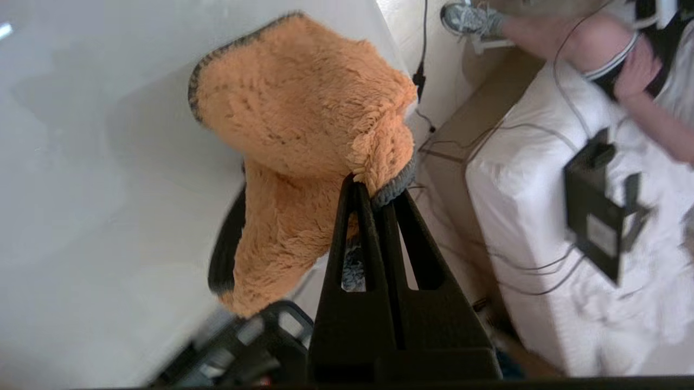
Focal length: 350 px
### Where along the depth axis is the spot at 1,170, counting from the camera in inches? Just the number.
7.7

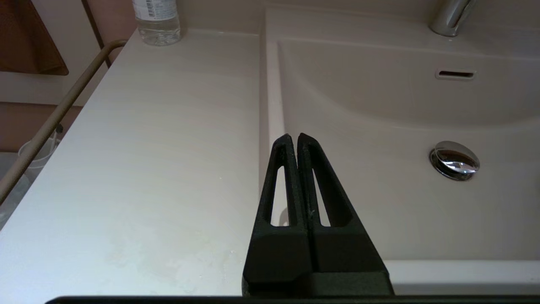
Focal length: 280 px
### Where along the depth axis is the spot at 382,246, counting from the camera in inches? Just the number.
13.3

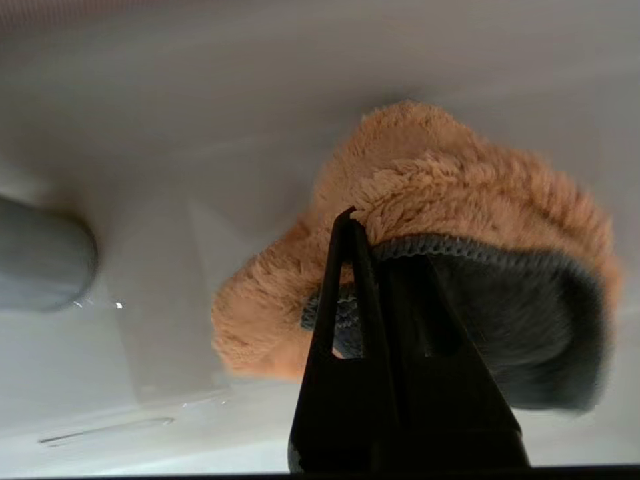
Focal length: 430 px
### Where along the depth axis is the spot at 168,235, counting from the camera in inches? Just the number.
8.3

